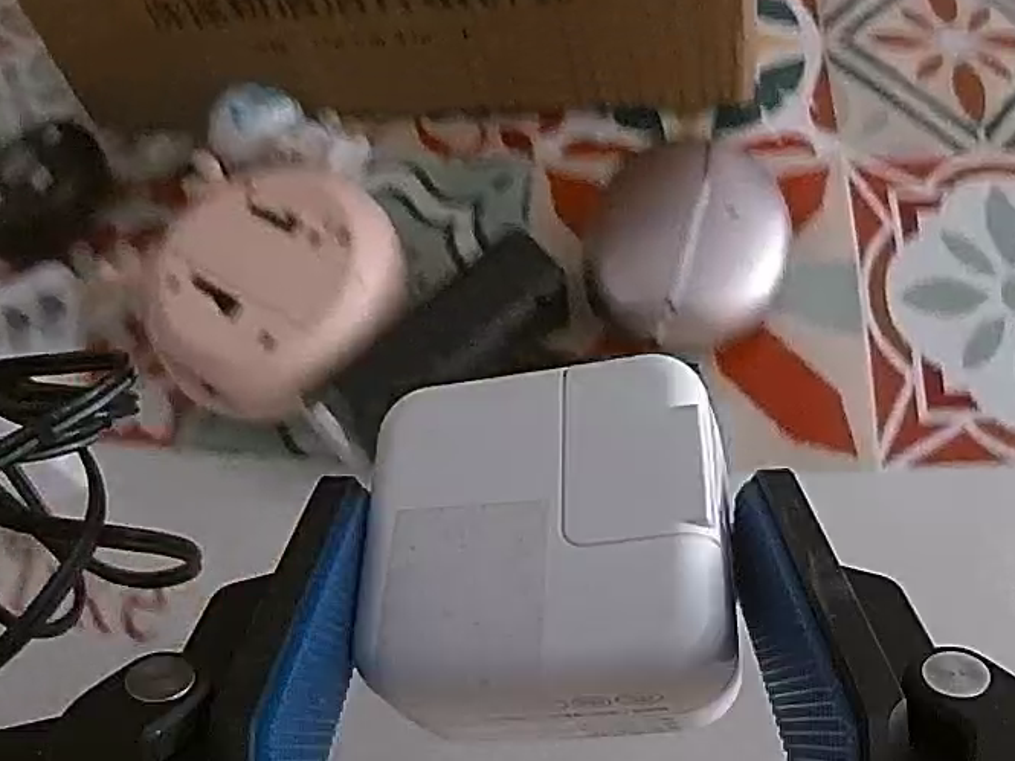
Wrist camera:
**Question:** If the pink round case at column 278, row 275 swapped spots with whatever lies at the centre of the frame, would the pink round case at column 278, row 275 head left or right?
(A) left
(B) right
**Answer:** B

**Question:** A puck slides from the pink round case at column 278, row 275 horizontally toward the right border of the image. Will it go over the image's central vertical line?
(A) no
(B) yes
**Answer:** B

